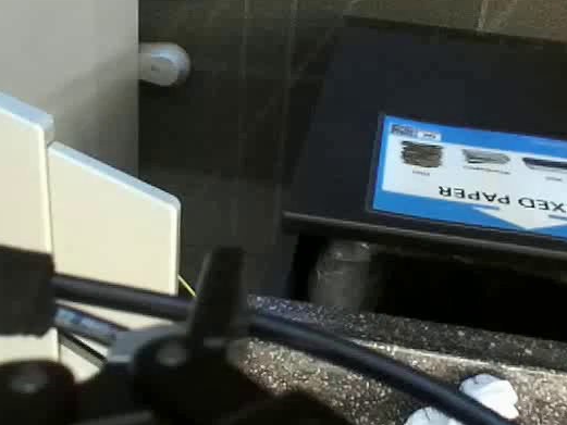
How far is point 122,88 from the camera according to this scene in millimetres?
1349

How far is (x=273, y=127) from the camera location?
1478 mm

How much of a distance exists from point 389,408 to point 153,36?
1.032 metres

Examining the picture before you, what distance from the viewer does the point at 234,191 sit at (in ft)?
5.145

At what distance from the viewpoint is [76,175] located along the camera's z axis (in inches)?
19.03

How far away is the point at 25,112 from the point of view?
49.1 centimetres

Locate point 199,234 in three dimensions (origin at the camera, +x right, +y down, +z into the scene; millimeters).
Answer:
(-170, 43, 1641)

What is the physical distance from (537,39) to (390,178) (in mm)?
639

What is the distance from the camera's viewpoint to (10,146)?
504 mm

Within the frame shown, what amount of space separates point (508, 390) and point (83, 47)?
0.825 metres

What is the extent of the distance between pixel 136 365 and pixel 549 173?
2.505ft

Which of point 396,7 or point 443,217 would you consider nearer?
point 443,217

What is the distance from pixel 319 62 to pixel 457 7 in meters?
0.256

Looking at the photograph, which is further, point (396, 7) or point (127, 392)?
point (396, 7)

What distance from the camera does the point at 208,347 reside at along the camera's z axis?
0.400ft

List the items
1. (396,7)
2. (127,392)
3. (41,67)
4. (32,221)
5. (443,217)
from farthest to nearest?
1. (396,7)
2. (41,67)
3. (443,217)
4. (32,221)
5. (127,392)

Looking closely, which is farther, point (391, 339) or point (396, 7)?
point (396, 7)

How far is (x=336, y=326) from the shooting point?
541mm

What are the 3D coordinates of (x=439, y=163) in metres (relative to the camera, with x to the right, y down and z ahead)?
(0.161, -0.051, 0.817)

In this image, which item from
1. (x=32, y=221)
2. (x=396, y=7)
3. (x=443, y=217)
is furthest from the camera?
(x=396, y=7)

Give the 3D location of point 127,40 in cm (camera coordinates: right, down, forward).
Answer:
(-26.0, -28.8, 132.8)

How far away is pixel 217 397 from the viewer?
0.347 ft

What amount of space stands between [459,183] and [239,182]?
0.814m
